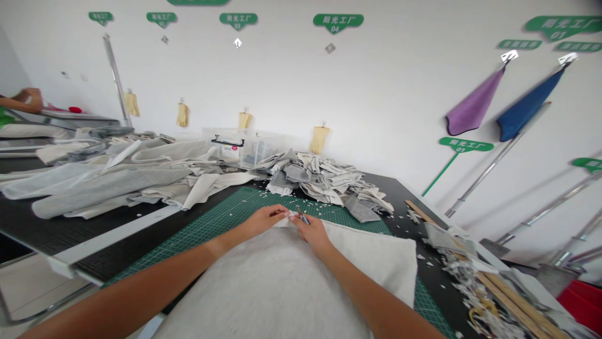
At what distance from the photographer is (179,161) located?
2.029 feet

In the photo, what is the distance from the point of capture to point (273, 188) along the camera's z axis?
2.198 feet

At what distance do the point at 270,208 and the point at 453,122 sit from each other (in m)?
1.42

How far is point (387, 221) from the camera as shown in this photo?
576 millimetres

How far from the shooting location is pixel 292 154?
772 mm

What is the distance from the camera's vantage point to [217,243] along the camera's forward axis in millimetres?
301

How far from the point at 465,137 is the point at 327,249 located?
4.762ft

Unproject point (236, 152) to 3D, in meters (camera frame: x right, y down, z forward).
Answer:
(-0.359, -0.123, 0.848)

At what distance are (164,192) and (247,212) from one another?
288mm

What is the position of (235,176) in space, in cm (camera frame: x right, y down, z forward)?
(-30.6, 5.1, 70.6)

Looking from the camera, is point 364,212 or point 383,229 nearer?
point 383,229

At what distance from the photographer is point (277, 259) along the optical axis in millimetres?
337

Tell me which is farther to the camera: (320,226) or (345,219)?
(345,219)

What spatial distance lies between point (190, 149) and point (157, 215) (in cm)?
46.4

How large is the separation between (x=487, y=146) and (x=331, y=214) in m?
1.41

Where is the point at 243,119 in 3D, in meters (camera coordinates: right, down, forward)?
(-0.516, -0.610, 1.366)

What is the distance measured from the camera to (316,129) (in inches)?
50.03

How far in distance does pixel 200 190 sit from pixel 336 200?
548mm

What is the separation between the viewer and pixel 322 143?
1.28 m

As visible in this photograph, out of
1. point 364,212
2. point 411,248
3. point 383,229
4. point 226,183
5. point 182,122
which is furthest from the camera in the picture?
point 182,122

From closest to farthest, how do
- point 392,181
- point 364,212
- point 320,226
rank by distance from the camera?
point 320,226, point 364,212, point 392,181

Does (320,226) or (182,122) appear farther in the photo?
(182,122)

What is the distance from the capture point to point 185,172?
53.9 cm
